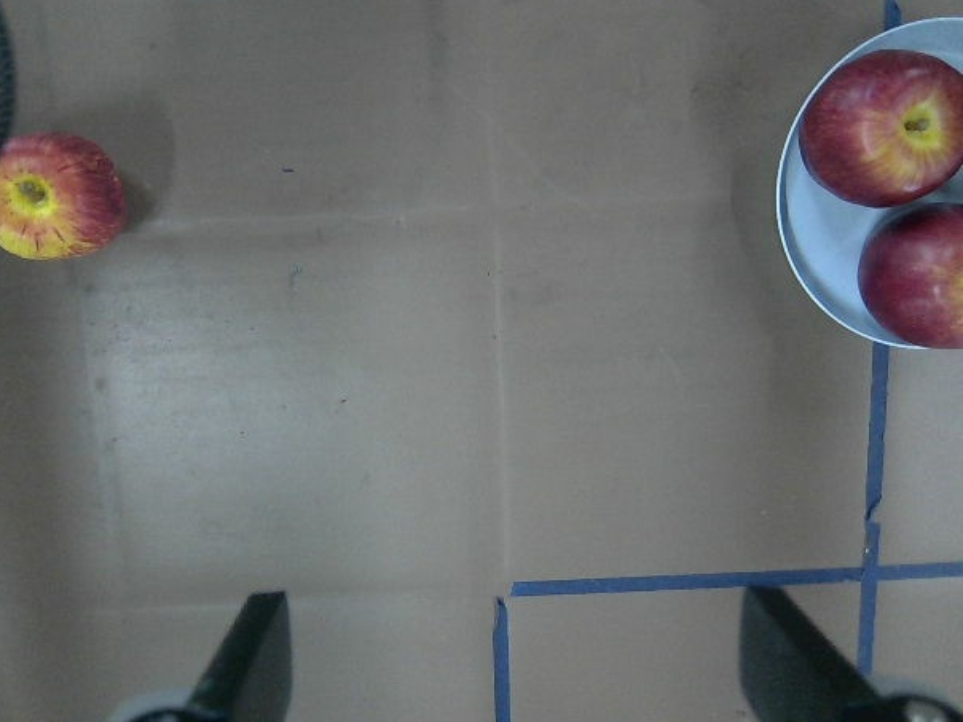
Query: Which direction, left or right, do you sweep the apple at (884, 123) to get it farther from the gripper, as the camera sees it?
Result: Right
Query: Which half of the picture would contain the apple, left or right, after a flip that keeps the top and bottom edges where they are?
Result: Left
